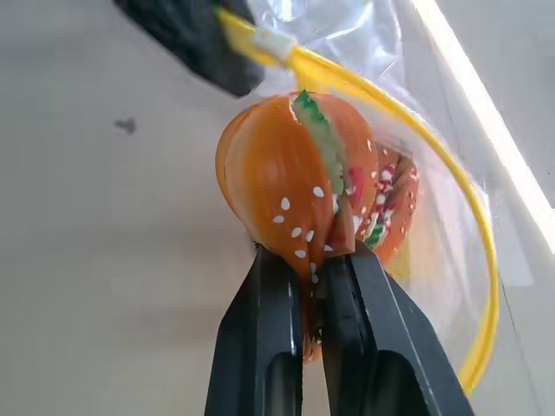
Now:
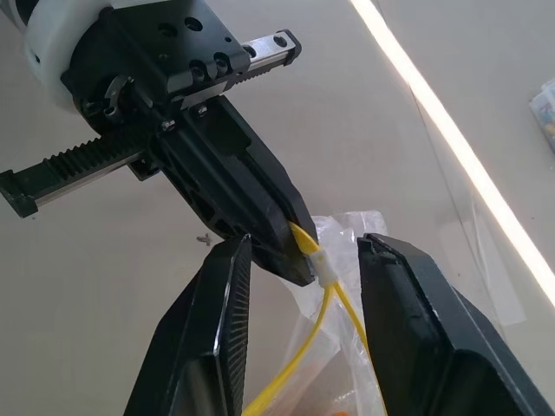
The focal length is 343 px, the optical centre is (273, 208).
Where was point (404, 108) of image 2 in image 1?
[406, 27]
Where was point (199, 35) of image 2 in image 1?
out of view
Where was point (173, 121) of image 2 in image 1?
moved
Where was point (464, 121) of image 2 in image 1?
[476, 56]
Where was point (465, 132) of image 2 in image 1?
[476, 66]
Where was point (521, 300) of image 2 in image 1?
[528, 259]
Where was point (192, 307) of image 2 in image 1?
on the gripper
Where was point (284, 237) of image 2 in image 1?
moved
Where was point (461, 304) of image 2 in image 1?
on the gripper
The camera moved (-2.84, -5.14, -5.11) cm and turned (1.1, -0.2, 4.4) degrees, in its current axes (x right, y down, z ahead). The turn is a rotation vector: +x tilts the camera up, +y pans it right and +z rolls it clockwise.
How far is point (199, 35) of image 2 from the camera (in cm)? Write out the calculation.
In image 1: out of view, so can't triangulate
Depth by eye ≈ 11.2 cm
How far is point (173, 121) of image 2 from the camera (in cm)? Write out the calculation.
In image 1: it moved, so can't triangulate
Depth by eye ≈ 11.1 cm
